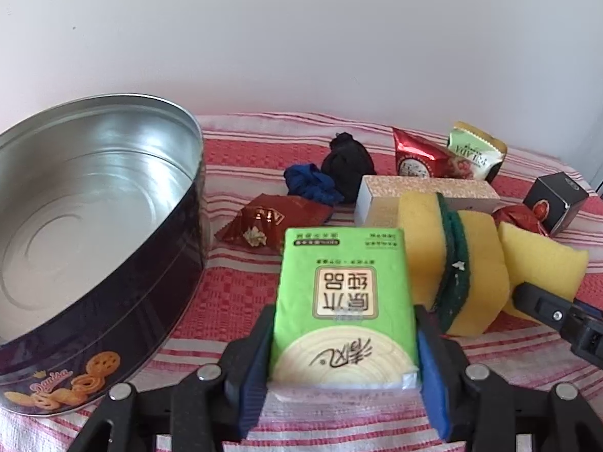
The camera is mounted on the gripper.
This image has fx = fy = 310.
If the image were flipped vertically, which would be further left, the green tissue pack or the plain yellow sponge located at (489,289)? -> the green tissue pack
Suppose the plain yellow sponge and the green tissue pack swapped positions. From the camera's view, which side of the green tissue pack would the plain yellow sponge sit on, right or left? -> left
Which of the green tissue pack or the plain yellow sponge could a straight wire from the camera reach using the shorter length? -> the green tissue pack
